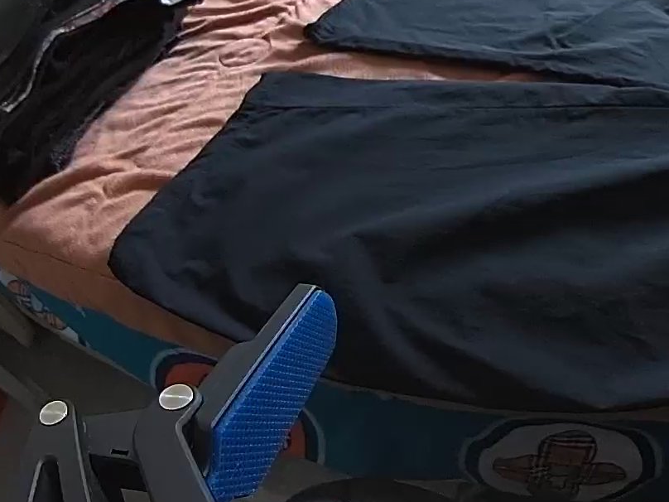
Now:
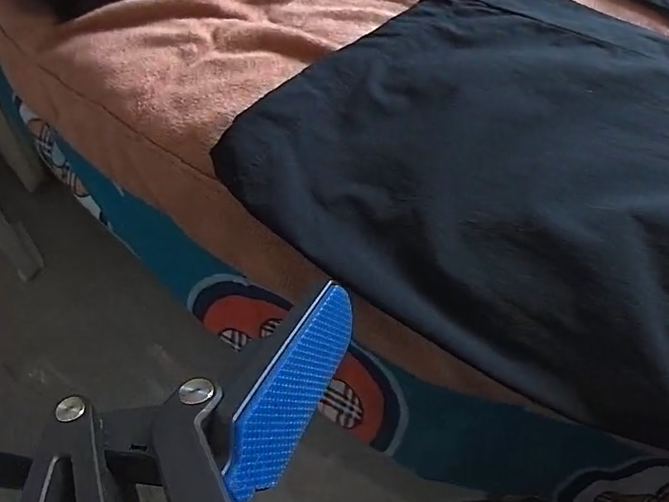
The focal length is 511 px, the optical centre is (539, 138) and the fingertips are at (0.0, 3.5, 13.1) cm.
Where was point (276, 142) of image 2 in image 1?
[141, 247]
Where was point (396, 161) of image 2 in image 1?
[210, 240]
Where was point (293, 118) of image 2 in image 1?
[149, 230]
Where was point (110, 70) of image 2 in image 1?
[48, 230]
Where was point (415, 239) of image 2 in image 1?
[224, 286]
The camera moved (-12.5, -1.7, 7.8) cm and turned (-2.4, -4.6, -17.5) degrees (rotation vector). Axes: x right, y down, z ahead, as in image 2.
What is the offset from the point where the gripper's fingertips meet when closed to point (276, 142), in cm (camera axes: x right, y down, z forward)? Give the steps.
Match in image 1: (141, 247)
Lens distortion: too large to triangulate
Depth by eye: about 17.1 cm
Right of the camera: about -9.7 cm
Down from the camera: about 0.1 cm
From the fingertips = (right, down, depth) - fingertips = (-9.7, 0.1, 17.1) - (0.0, 3.5, 13.1) = (-9.7, -3.4, 4.0) cm
Would closing now pinch that exact spot? no
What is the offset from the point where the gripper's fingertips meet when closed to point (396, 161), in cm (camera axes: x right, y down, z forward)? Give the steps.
Match in image 1: (210, 240)
Lens distortion: too large to triangulate
Depth by eye: about 18.7 cm
Right of the camera: about -5.4 cm
Down from the camera: about 0.8 cm
From the fingertips = (right, down, depth) - fingertips = (-5.4, 0.8, 18.7) - (0.0, 3.5, 13.1) = (-5.4, -2.7, 5.6) cm
Would closing now pinch that exact spot? no
